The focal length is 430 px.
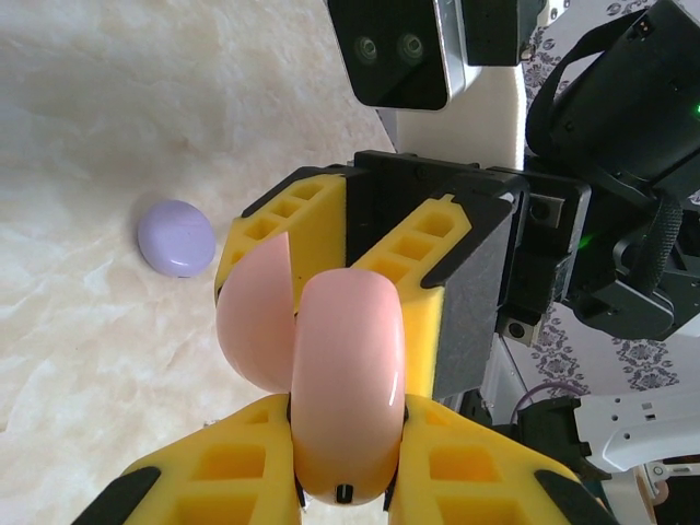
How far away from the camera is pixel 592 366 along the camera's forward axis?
727 millimetres

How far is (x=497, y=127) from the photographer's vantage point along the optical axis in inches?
5.92

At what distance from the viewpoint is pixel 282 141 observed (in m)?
0.411

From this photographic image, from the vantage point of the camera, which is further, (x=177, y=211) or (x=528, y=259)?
(x=177, y=211)

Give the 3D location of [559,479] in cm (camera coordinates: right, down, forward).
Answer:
(3.1, 3.0, 6.0)

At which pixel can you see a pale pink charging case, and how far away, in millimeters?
(348,373), 70 millimeters

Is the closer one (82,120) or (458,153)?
(458,153)

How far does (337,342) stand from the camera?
0.071m

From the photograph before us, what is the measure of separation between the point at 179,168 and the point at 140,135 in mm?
32

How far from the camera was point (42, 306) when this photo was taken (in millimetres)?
205

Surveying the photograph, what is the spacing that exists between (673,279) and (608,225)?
0.143 feet

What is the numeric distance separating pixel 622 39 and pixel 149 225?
24.6 centimetres

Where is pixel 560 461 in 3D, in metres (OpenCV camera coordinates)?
(0.217, 0.194, 0.424)

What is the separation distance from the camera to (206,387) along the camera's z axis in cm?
26.4

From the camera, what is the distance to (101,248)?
0.779ft

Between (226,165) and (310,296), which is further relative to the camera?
(226,165)

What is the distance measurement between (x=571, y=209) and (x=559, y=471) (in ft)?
0.316

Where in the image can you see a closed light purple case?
[175, 237]

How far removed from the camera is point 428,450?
0.068 meters
